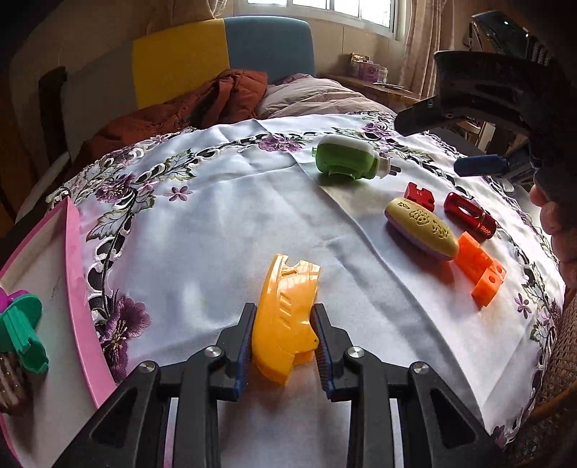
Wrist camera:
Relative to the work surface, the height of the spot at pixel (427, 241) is 16mm.
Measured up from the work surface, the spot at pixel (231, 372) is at 40mm.
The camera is 120mm above the work surface.
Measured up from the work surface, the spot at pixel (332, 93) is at 28mm.
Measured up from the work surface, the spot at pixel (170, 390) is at 41mm.
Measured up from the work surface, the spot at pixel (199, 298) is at 0mm.
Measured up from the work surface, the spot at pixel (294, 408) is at 0mm.
